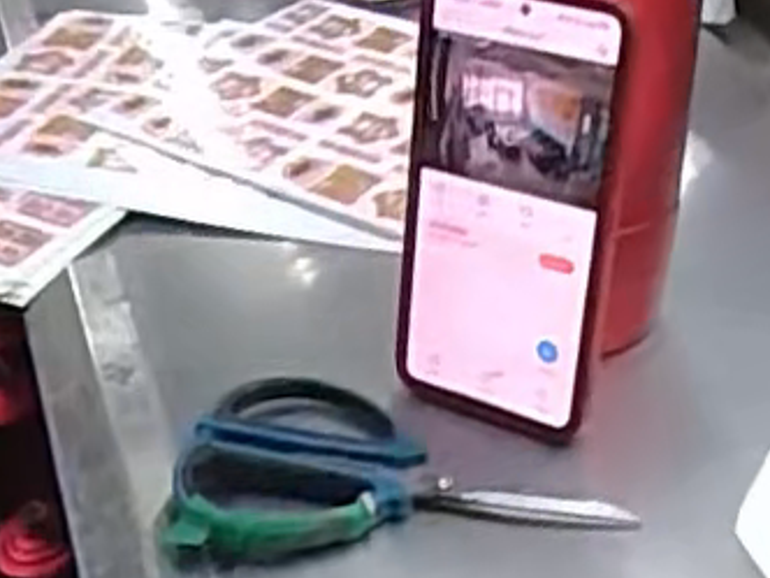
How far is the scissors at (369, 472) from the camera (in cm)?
52.9
